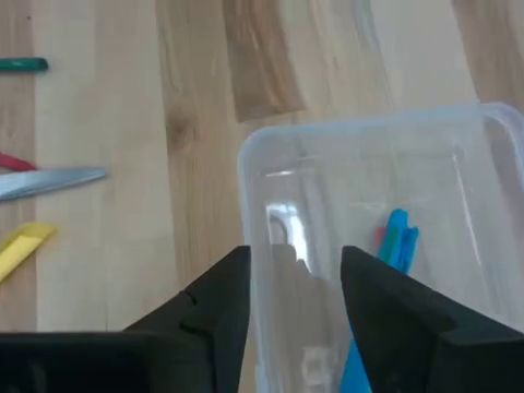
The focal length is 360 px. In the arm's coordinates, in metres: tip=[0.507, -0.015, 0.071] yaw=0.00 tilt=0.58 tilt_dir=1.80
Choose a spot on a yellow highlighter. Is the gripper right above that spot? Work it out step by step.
Yellow highlighter: at (25, 239)
Spot straight below the gripper: (306, 266)
Gap right in the picture ≈ -0.160 m
Gap up in the picture ≈ 0.013 m
Picture right, in the arm's axes = (cos(yaw), sin(yaw)) = (cos(0.00), sin(0.00)) = (1.000, 0.000)
Picture up, in the arm's axes = (-sin(yaw), cos(yaw)) = (0.000, 1.000)
Move = gap right * picture right + gap up * picture up = -0.160 * (1.000, 0.000) + 0.013 * (0.000, 1.000) = (-0.160, 0.013) m
Goal = tip + move = (0.507, -0.015) + (-0.160, 0.013) = (0.347, -0.002) m
Length of the move = sqrt((-0.160)^2 + 0.013^2) = 0.161 m
Lined up (within 0.02 m)? 0.161 >= 0.02, so no
